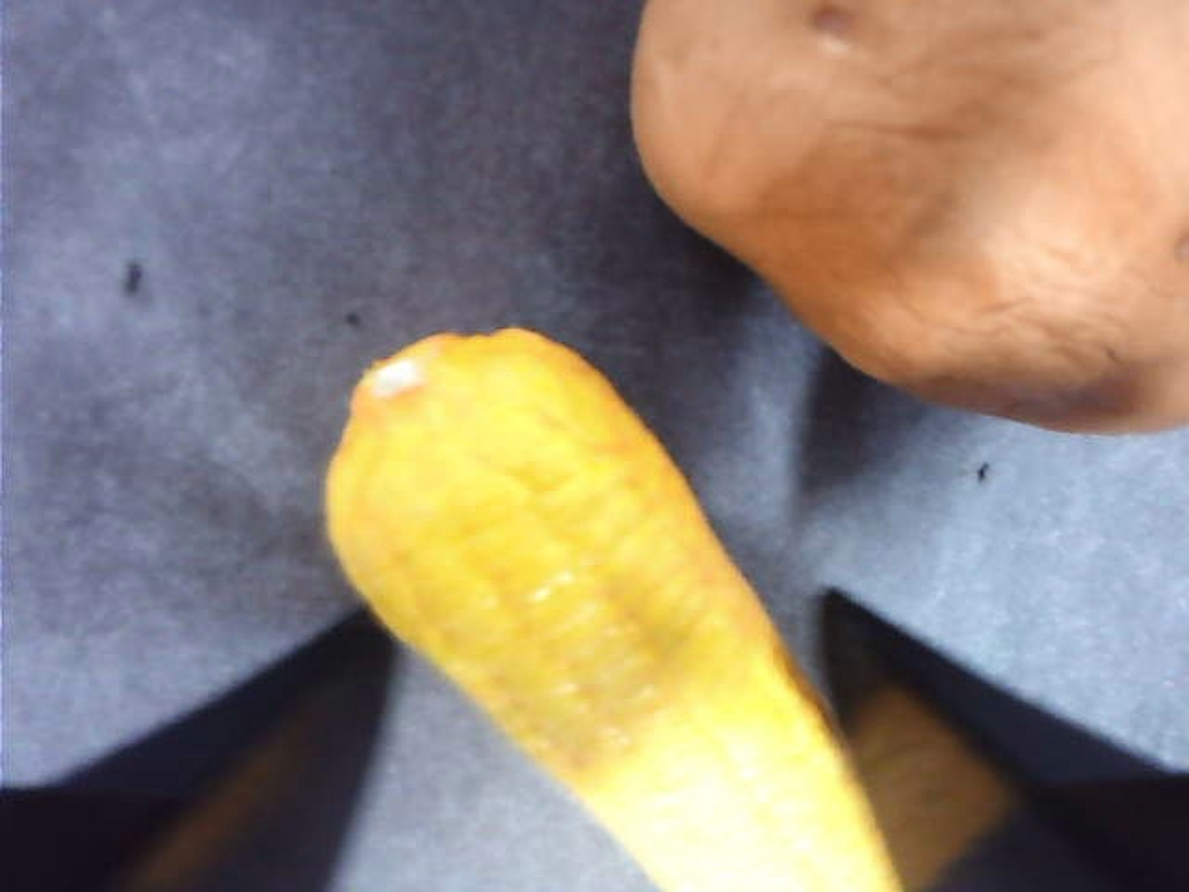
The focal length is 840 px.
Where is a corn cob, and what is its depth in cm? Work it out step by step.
Location: (558, 614)
Edges: (506, 733), (728, 555)
Size in the image = sqrt((728 - 506)^2 + (733 - 555)^2) = 285 px
True size: about 3.6 cm
Depth = focal length * true size / size in the image = 840 * 3.6 / 285 = 10.6 cm
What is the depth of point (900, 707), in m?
0.103
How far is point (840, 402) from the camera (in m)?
0.152
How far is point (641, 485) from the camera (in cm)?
10.1
